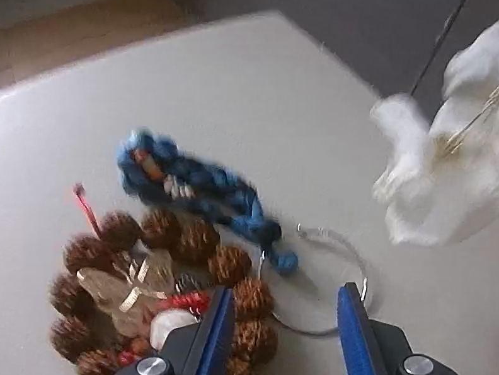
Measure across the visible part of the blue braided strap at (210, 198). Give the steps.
True size ≈ 7.9 cm
Endpoints: (118, 150), (281, 235)
Size in the image = √((281 - 118)² + (235 - 150)²) = 184 px
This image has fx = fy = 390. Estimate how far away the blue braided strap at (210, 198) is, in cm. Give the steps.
Depth = focal length · true size / size in the image = 390 · 7.9 / 184 = 16.7 cm
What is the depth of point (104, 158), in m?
0.177
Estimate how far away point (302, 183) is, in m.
0.197
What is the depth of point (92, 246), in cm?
13.2
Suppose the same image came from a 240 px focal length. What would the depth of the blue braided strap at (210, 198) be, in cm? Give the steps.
Depth = focal length · true size / size in the image = 240 · 7.9 / 184 = 10.3 cm
